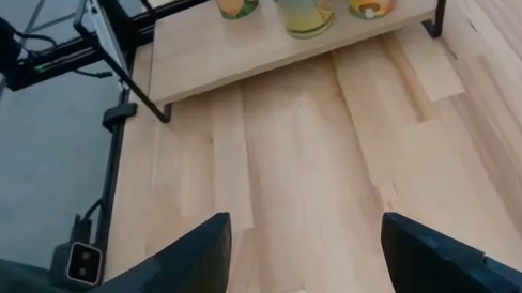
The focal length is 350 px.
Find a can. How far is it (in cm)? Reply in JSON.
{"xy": [313, 17], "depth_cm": 43.9}
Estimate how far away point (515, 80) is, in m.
0.40
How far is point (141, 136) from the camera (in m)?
0.52
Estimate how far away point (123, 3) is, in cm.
62.5
